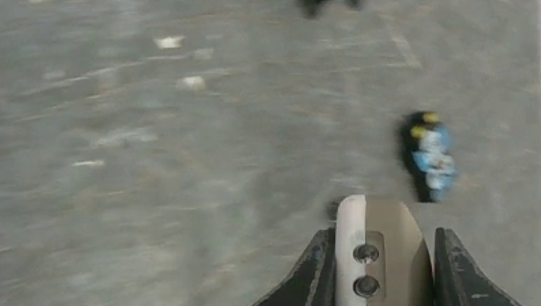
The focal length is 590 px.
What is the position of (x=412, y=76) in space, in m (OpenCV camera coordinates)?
(0.123, -0.067, 0.501)

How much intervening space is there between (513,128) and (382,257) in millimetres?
612

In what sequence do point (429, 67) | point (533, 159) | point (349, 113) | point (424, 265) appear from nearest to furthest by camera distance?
point (424, 265) < point (349, 113) < point (429, 67) < point (533, 159)

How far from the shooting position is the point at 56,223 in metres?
0.28

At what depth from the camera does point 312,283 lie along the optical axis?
10.6cm

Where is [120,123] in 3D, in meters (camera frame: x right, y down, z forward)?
(-0.069, -0.014, 0.304)

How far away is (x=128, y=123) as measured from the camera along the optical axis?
1.007 ft

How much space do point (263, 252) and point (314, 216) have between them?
51mm

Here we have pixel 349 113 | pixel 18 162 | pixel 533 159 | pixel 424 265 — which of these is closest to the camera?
pixel 424 265

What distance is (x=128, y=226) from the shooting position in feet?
1.00

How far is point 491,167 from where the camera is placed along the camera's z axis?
2.015 feet

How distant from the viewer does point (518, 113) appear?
2.230 ft

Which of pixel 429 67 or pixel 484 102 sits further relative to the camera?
pixel 484 102

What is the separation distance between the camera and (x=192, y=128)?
334 mm

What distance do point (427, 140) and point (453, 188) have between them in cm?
9.3

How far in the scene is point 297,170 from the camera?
1.285ft

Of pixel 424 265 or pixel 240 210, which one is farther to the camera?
pixel 240 210

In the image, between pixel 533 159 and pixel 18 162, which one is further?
pixel 533 159

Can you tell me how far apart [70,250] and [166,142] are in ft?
0.24

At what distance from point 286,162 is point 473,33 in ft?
1.05

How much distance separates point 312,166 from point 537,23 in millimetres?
503

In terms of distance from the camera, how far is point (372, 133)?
1.488 ft

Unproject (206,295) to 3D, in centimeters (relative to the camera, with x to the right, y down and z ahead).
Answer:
(-3.3, 7.8, 33.4)
